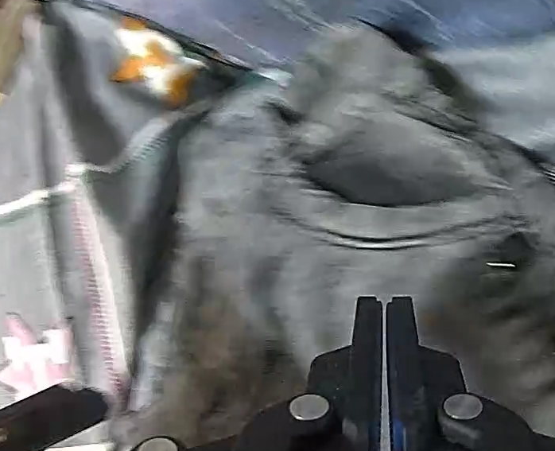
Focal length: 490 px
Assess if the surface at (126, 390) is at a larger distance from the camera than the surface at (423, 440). yes
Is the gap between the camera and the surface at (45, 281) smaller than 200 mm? no
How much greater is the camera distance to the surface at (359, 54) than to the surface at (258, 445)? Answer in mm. approx. 147 mm
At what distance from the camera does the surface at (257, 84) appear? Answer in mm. approx. 356 mm
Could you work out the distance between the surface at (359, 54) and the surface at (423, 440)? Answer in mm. approx. 187 mm
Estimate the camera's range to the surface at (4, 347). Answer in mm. approx. 350 mm
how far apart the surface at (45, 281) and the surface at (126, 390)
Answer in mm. approx. 104 mm
